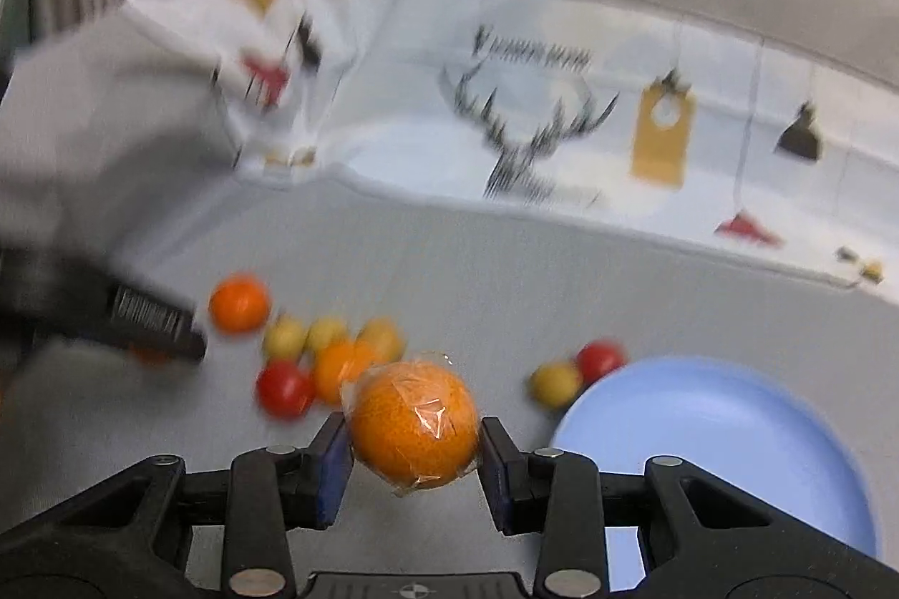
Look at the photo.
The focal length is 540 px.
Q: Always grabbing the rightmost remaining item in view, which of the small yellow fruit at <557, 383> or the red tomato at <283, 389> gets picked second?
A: the red tomato
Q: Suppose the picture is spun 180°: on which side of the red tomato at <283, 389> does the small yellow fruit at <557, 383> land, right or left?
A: left
